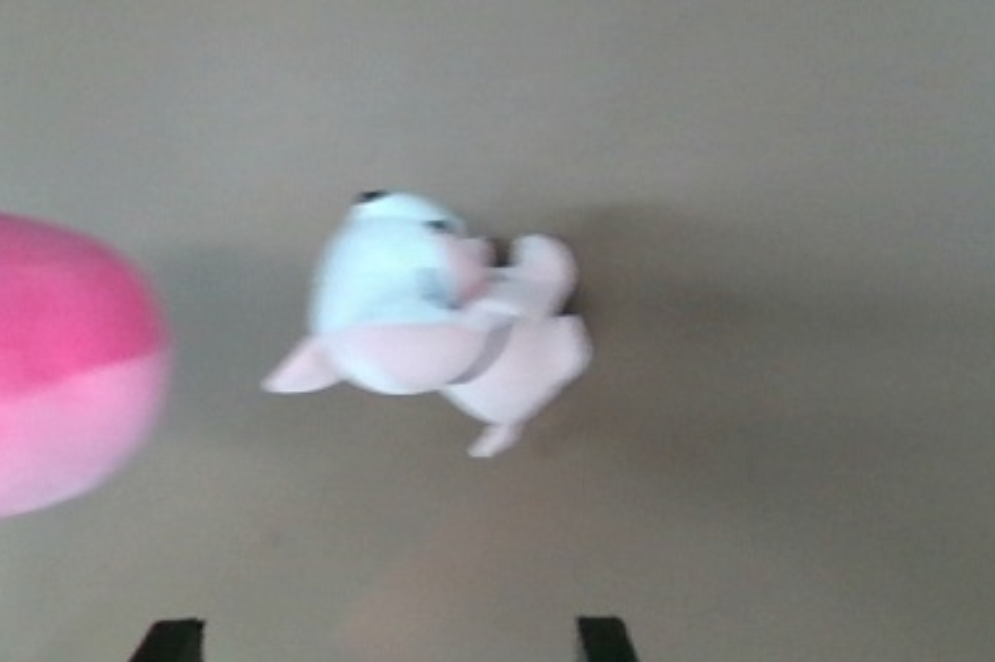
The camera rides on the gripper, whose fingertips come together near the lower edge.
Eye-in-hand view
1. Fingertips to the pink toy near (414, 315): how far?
37.1 cm away.
